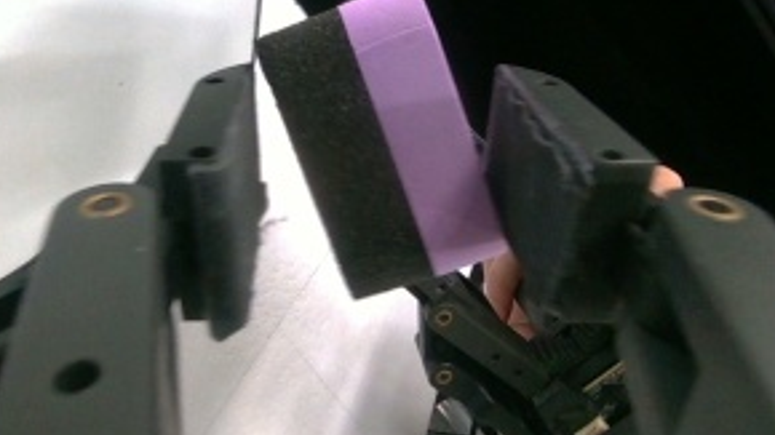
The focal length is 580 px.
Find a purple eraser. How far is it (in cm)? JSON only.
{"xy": [428, 129], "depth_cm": 12.6}
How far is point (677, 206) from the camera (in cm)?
7.8
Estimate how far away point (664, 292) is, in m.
0.075
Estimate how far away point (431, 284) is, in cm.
18.2
